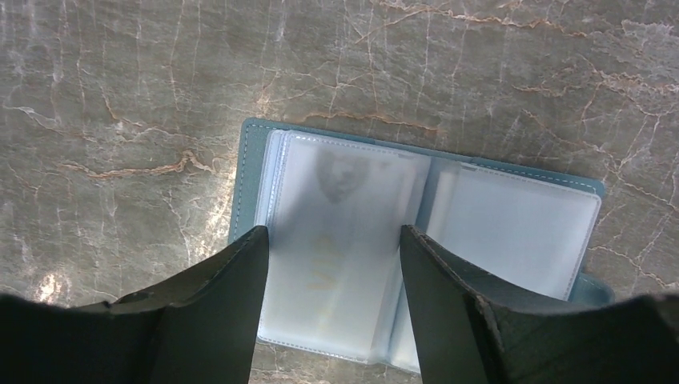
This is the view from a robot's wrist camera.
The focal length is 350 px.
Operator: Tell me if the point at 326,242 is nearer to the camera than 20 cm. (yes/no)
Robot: yes
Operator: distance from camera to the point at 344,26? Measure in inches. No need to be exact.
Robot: I'd say 6 in.
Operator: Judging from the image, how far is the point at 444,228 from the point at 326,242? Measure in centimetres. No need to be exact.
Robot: About 5 cm apart.
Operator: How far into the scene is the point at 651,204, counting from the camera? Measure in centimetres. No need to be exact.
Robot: Estimated at 15 cm.
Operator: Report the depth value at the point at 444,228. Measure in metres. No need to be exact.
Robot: That's 0.15 m.
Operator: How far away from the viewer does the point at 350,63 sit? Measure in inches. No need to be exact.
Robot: 6 in, roughly.
